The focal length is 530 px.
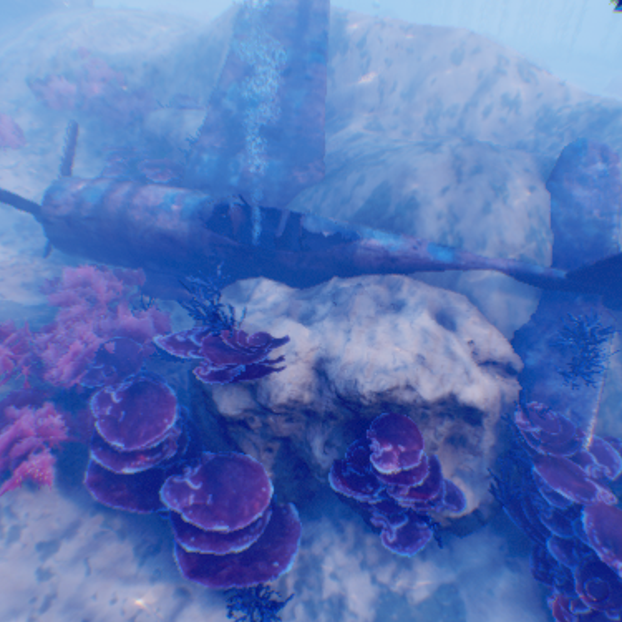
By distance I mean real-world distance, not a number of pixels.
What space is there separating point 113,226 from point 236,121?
11.3 ft

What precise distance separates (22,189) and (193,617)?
1048 cm

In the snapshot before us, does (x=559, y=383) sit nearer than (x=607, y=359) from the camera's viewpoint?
Yes

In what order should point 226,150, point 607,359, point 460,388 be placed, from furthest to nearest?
point 226,150 > point 607,359 > point 460,388

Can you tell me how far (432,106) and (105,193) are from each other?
7301 mm

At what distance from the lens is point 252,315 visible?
6716 millimetres

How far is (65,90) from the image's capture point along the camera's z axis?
15392mm

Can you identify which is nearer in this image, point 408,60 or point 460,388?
point 460,388

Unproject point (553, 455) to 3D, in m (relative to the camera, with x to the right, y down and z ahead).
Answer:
(3.11, 1.85, 6.43)

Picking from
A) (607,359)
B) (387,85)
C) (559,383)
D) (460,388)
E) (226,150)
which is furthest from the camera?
(387,85)

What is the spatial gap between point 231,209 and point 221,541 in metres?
5.09

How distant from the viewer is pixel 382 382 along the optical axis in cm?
591

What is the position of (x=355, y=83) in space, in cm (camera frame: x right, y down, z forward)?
(114, -538, 1317)

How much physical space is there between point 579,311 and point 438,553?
397cm

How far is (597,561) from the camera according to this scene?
5321mm

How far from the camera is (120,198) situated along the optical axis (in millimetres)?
9221

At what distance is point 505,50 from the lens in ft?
41.9

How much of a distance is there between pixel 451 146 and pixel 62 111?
1165 centimetres

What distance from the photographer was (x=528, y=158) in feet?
29.3

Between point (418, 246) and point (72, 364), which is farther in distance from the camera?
point (418, 246)

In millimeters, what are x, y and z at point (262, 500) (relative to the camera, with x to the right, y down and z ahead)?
(-522, 2137, 5857)

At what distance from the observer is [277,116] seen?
10.9m

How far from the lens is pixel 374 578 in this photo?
6104 mm
